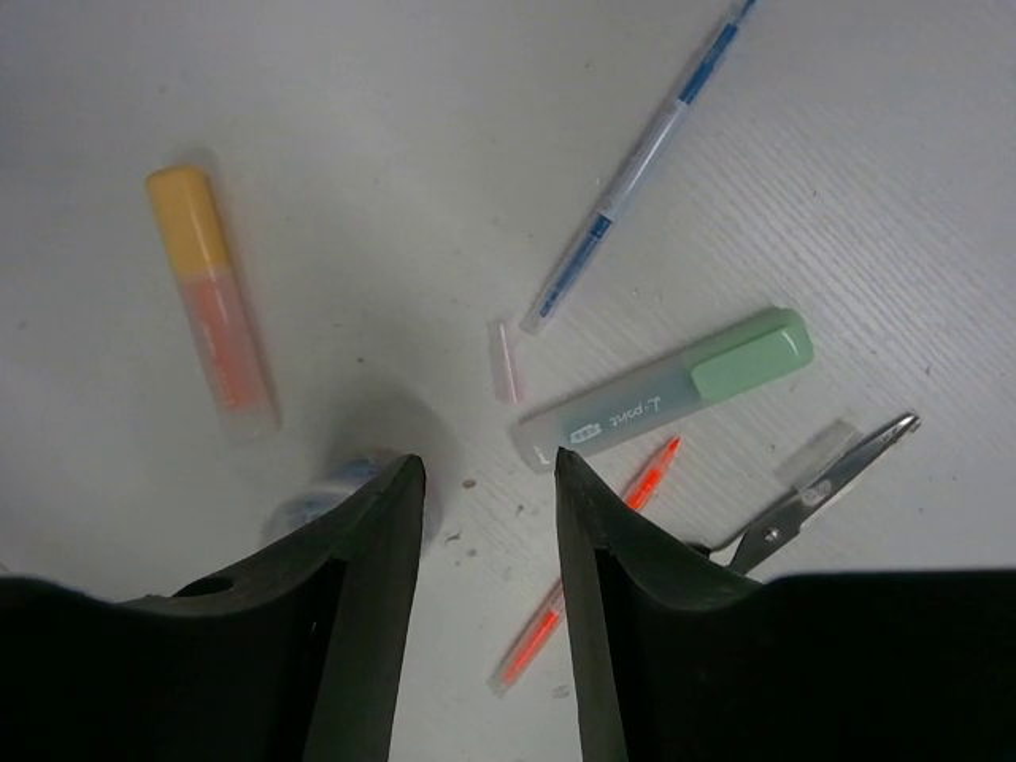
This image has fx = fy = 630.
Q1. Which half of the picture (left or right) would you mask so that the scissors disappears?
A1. Right

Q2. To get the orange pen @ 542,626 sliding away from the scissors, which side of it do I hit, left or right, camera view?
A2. Right

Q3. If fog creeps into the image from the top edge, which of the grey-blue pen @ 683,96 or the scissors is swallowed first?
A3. The grey-blue pen

